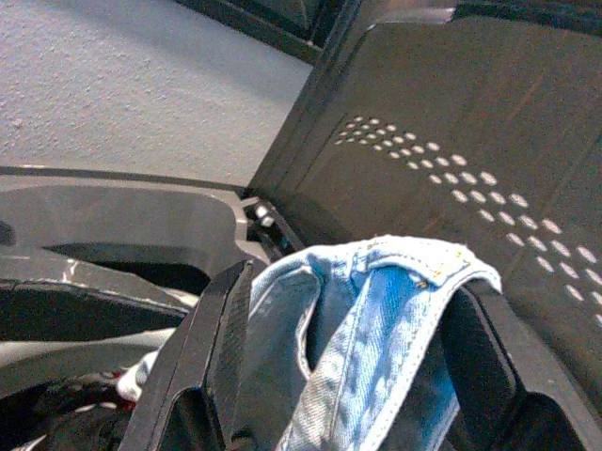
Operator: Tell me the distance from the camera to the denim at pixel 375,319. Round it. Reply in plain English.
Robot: 10 centimetres, roughly.
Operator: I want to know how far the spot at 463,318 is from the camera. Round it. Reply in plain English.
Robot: The camera is 9 centimetres from the spot at 463,318.
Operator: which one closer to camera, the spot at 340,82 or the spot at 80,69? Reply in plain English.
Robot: the spot at 340,82
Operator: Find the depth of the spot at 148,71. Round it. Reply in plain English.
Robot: Looks like 54 centimetres.
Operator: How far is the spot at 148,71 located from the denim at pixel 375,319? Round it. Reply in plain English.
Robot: It comes to 55 centimetres.
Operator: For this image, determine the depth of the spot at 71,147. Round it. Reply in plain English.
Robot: Roughly 54 centimetres from the viewpoint.
